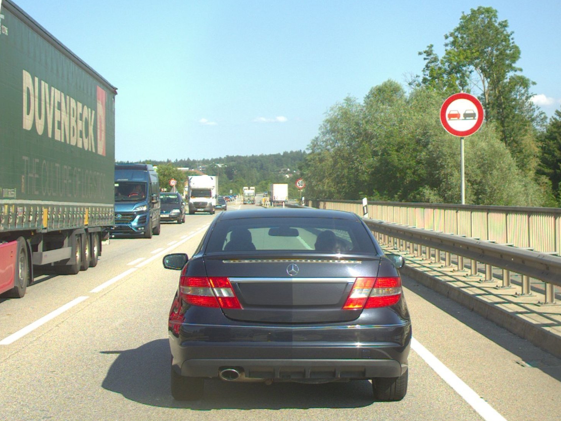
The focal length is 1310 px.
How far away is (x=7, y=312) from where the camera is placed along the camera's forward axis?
1654 centimetres

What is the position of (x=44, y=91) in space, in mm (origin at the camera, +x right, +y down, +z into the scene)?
(-3489, -1739, 19338)

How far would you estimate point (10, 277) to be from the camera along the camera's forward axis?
56.4ft

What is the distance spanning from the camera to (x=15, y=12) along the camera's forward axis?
56.2ft

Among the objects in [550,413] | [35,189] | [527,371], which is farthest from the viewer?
[35,189]

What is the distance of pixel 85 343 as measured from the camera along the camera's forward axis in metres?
13.2

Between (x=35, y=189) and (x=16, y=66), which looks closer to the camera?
(x=16, y=66)

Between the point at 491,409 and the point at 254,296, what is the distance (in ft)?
6.73

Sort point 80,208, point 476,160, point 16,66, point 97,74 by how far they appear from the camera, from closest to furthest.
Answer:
point 16,66
point 80,208
point 97,74
point 476,160

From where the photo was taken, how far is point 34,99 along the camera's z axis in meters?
18.5

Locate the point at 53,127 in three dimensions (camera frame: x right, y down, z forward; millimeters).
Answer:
(-3479, -1257, 20087)

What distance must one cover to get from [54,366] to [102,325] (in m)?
3.45

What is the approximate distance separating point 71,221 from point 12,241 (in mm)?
4198

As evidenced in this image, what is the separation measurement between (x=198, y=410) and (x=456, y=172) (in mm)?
70803

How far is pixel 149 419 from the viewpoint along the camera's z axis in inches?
345

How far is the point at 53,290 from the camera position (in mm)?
20008

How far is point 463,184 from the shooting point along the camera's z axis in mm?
78311

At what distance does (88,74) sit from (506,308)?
1112 cm

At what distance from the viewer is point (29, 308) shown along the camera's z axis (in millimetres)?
17172

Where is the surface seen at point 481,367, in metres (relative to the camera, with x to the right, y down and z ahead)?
(1.76, 1.36, 11.45)

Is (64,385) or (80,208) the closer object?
(64,385)

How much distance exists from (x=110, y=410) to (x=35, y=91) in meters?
10.2

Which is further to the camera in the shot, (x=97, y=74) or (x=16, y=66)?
(x=97, y=74)
